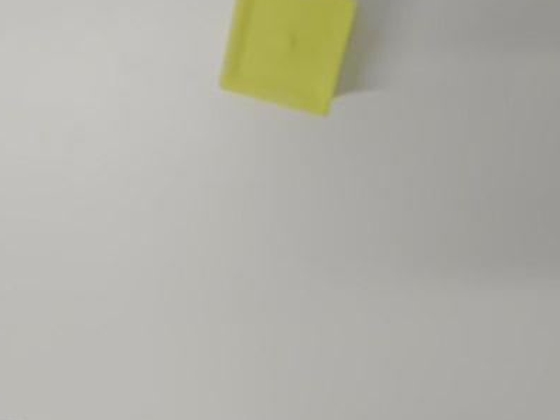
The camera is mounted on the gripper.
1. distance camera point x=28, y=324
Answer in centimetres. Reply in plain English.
It's 43.9 centimetres away.
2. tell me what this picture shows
a yellow, block-like plastic object sits on a plain pale grey surface, partly cut off by the top edge of the photo.
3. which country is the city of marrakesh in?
morocco
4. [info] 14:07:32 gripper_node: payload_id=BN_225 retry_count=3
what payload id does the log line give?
the log line gives the payload id as BN_225.
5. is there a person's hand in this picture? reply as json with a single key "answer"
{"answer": "no"}
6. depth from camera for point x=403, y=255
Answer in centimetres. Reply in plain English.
Point x=403, y=255 sits about 42.1 centimetres away.
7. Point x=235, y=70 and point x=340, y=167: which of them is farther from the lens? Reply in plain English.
Point x=340, y=167 is deeper.
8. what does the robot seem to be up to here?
probably approaching a block-like object
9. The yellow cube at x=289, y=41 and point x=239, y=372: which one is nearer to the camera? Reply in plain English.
The yellow cube at x=289, y=41 is the nearer one.
